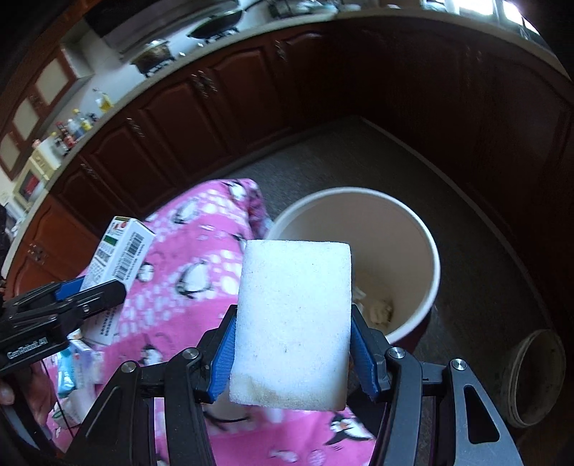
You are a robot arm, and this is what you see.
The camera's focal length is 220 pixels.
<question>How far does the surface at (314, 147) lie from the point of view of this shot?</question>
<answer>roughly 1.230m</answer>
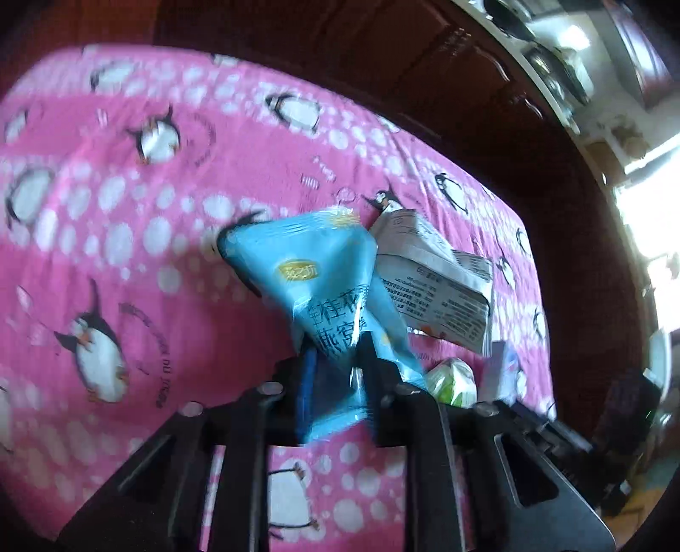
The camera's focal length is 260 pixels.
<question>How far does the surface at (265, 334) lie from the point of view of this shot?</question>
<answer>roughly 0.140m</answer>
